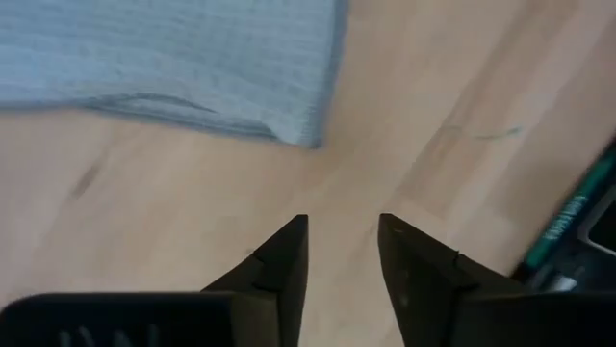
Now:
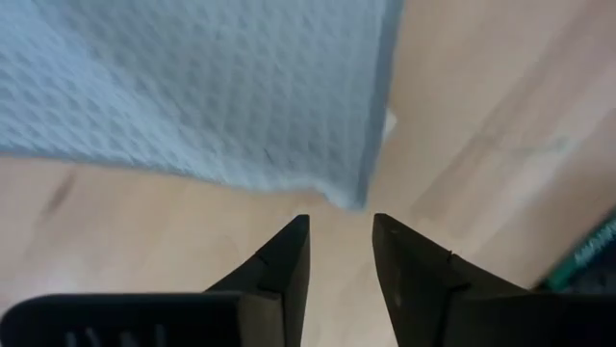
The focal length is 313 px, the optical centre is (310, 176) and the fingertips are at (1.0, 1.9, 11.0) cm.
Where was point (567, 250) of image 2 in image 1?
[538, 230]
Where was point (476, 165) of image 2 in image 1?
[447, 151]
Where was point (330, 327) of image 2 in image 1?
[327, 314]
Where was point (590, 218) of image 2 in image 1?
[553, 198]
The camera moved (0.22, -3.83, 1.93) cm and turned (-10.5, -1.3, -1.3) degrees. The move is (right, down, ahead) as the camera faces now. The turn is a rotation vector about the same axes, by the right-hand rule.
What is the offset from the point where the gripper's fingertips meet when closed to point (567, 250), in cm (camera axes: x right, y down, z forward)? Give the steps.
Same point in image 1: (538, 230)
Lens distortion: small
Corrected for the turn = (538, 230) rotated by (10.5, 1.3, 1.3) degrees = (545, 178)
Disparity in y = 178 - 250 = -72 px
Pixels from centre = 178 - 176 = 2 px
Depth = (focal length * move down - pixels from centre * move ahead) / disparity = (313 * (-3.83) - 2 * 1.93) / (-72) = (-1198.79 - 3.86) / (-72) = -1202.65 / (-72) = 16.7 cm
Right of the camera ~ 13.9 cm
Down from the camera ~ 4.0 cm
From the fingertips = (right, down, depth) - fingertips = (13.9, 4.0, 16.7) - (1.0, 1.9, 11.0) = (12.9, 2.1, 5.7) cm
Between the fingers? no
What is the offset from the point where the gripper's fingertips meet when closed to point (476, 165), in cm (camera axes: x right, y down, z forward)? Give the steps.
Same point in image 1: (447, 151)
Lens distortion: small
Corrected for the turn = (447, 151) rotated by (10.5, 1.3, 1.3) degrees = (461, 95)
Disparity in y = 95 - 165 = -70 px
Pixels from centre = 95 - 176 = -81 px
Depth = (focal length * move down - pixels from centre * move ahead) / disparity = (313 * (-3.83) - (-81) * 1.93) / (-70) = (-1198.79 - (-156.33)) / (-70) = -1042.46 / (-70) = 14.9 cm
Right of the camera = (x - centre x) * depth / focal length = (476 - 310) * 14.9 / 313 = 7.9 cm
Down from the camera = (y - centre y) * depth / focal length = (165 - 176) * 14.9 / 313 = -0.5 cm
From the fingertips = (right, down, depth) - fingertips = (7.9, -0.5, 14.9) - (1.0, 1.9, 11.0) = (6.9, -2.4, 3.9) cm
Between the fingers? no
